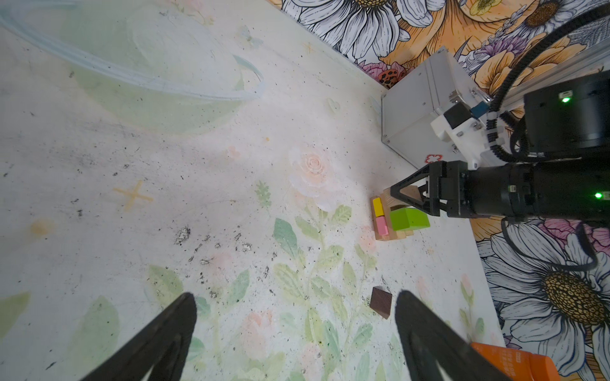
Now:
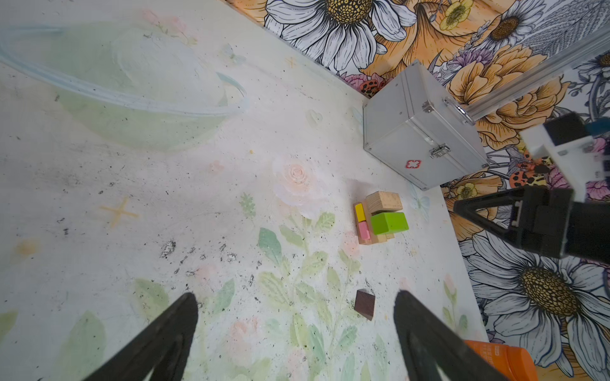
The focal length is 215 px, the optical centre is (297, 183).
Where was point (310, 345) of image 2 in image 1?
[324, 341]
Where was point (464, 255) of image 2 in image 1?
[482, 256]
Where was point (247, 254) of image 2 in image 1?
[262, 245]
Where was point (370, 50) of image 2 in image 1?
[392, 36]
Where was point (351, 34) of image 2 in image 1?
[373, 18]
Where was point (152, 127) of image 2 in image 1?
[167, 109]
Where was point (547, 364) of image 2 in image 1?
[568, 373]
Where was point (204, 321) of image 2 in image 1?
[218, 312]
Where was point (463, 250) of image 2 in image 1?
[481, 251]
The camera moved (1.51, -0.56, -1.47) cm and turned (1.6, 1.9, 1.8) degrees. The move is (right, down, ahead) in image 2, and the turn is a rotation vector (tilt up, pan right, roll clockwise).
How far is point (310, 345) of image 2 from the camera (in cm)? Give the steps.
Same point in image 1: (324, 341)
Lens distortion: small, but non-square pixels can throw off triangulation
Estimated depth ≈ 27.9 cm
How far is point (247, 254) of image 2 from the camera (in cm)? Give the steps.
Same point in image 1: (262, 245)
Lens distortion: small
Without the rotation = (262, 245) rotated by (-1.6, -1.9, -1.8) degrees = (256, 253)
Shift in x = 256 - 247 = 9 px, too small to triangulate
Estimated depth ≈ 27.7 cm
